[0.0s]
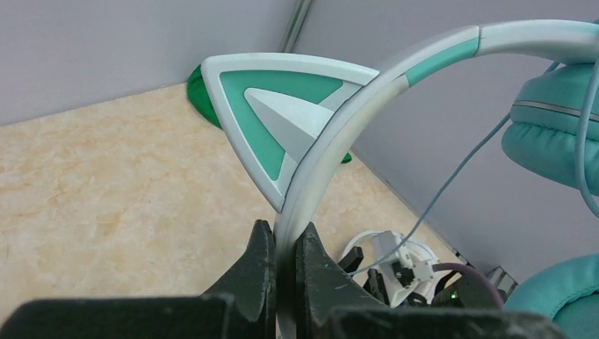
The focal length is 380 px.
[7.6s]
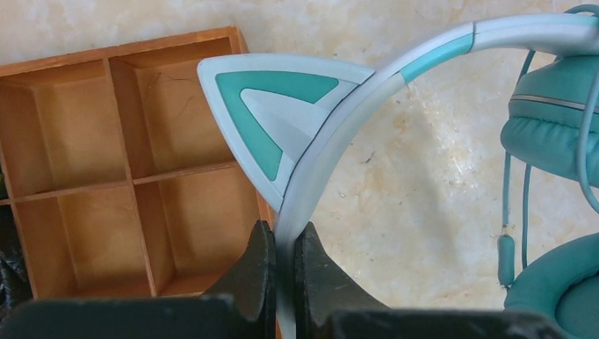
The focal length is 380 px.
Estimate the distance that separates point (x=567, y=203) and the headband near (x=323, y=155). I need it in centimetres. 27.8 cm
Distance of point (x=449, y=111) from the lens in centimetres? 29.6 cm
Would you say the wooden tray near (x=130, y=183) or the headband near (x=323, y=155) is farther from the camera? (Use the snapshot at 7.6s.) the wooden tray
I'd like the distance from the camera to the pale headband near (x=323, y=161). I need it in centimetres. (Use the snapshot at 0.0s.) 11.7 cm
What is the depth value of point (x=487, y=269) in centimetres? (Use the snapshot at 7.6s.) 30.6 cm
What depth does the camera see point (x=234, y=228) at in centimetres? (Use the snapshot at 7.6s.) 29.8 cm
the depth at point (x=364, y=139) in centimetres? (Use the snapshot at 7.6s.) 29.7 cm
